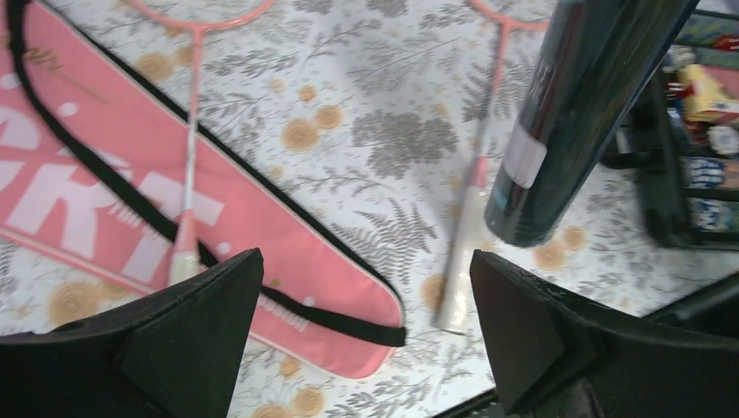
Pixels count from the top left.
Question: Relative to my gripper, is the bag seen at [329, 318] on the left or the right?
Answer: left

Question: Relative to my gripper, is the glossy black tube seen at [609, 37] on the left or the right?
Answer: right

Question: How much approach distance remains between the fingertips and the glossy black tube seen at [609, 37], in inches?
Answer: 4.8 inches

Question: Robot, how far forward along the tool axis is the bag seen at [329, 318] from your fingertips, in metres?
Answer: 0.074 metres

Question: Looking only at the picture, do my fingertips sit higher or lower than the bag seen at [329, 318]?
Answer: higher

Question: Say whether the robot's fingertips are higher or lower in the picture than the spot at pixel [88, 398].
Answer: higher

